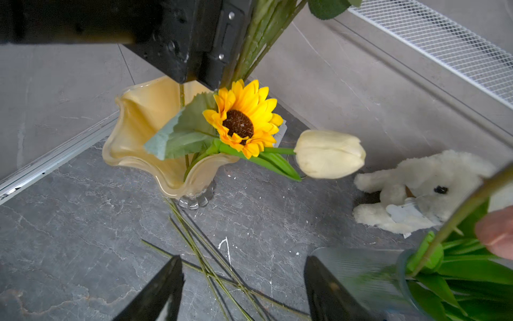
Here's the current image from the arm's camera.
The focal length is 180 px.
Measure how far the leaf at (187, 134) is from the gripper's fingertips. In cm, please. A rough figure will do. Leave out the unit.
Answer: 11
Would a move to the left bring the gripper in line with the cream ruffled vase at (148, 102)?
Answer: yes
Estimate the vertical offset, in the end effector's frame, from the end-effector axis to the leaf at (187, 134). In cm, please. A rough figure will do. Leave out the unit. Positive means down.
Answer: -4
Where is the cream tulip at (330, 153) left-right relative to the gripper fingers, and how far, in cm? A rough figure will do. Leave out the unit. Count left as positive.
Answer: -5
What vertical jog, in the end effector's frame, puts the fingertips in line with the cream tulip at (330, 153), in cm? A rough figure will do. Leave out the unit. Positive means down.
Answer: -4
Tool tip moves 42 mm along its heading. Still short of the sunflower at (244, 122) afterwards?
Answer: yes
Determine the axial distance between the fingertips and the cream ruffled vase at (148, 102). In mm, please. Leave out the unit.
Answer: 148
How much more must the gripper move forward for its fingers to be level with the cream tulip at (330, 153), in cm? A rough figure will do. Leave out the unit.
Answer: 5
